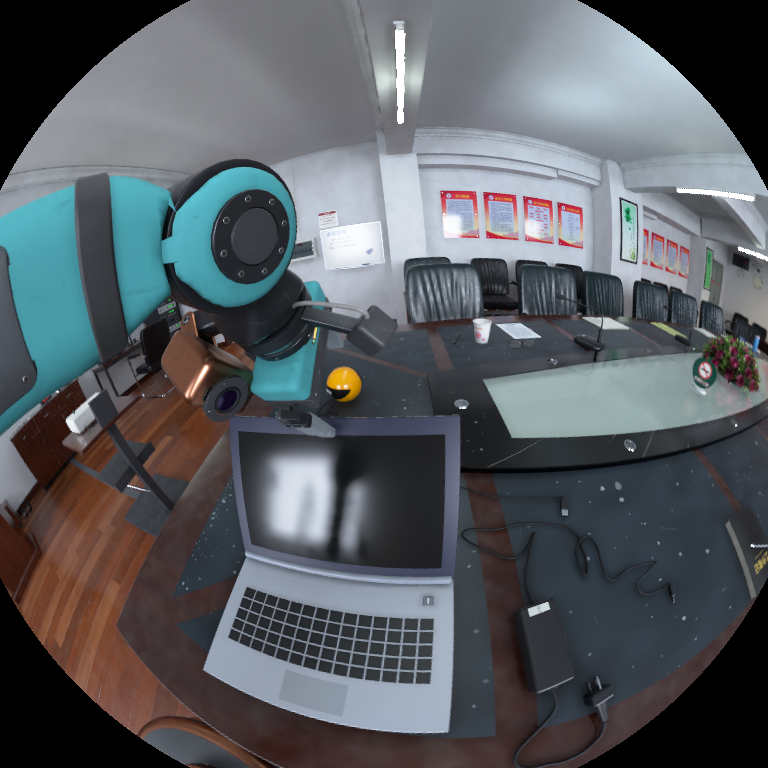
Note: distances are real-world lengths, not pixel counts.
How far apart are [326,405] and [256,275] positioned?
2.060ft

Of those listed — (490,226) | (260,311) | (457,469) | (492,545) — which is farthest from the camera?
(490,226)

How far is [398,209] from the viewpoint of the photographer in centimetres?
261.4

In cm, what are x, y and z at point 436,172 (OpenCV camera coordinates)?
(72.2, -290.7, 268.1)

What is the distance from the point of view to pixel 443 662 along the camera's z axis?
0.552 feet

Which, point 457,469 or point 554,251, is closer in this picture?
point 457,469

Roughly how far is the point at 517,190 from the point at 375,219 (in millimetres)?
2161

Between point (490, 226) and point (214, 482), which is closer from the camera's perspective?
point (214, 482)

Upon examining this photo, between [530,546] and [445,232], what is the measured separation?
372.5 centimetres

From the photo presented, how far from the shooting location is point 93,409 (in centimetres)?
69.4

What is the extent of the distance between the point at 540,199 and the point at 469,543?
4.365 metres

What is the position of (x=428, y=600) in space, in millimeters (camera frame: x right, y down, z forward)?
(57, 276, 246)

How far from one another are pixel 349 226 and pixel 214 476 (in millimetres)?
3594

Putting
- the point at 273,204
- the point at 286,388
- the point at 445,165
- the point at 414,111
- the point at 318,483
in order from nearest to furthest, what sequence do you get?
the point at 273,204, the point at 286,388, the point at 318,483, the point at 414,111, the point at 445,165

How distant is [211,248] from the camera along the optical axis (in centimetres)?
8.2

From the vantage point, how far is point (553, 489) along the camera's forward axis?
38.3cm

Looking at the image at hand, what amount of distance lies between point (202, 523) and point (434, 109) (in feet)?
11.750

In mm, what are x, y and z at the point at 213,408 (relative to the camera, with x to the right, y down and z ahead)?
(-122, 18, 158)

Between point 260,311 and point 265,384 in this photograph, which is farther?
point 265,384

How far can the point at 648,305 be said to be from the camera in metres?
1.526

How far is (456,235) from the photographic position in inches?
122.85

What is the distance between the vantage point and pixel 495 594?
0.252 metres

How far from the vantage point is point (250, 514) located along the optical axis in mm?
312
